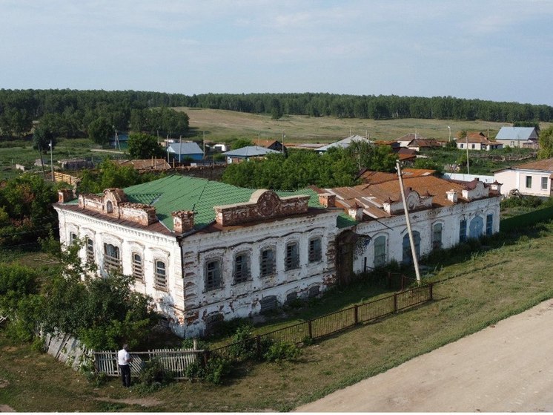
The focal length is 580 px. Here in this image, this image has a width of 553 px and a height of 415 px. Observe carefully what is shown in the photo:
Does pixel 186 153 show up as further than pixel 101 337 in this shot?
Yes

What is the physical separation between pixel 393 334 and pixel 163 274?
757 cm

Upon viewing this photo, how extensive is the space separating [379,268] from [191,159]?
55.8m

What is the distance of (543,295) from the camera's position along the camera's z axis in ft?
69.8

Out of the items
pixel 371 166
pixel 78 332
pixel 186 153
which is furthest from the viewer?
pixel 186 153

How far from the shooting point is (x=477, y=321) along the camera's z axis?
62.2ft

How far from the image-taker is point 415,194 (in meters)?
25.7

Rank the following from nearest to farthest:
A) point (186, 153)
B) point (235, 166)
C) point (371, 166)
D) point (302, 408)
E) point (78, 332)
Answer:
point (302, 408) → point (78, 332) → point (235, 166) → point (371, 166) → point (186, 153)

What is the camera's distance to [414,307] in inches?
810

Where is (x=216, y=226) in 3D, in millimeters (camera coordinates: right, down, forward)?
(-1906, 592, 18406)

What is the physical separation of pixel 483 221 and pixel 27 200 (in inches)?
953

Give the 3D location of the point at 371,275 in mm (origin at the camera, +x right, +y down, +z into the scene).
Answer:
(3880, 2769, 23656)

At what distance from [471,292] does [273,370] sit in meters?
9.98

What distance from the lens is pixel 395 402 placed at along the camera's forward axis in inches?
533

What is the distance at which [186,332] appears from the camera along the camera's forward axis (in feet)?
59.1

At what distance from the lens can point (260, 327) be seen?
19.0 metres

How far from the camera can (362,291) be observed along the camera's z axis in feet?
73.8

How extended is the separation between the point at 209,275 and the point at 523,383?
954 cm

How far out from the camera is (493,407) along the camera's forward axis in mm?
13180

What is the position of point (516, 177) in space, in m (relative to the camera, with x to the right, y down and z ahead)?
(18.80, -2.38, 45.19)

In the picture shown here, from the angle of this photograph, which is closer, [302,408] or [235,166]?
[302,408]

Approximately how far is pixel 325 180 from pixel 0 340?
24.5 meters

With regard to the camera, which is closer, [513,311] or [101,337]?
[101,337]
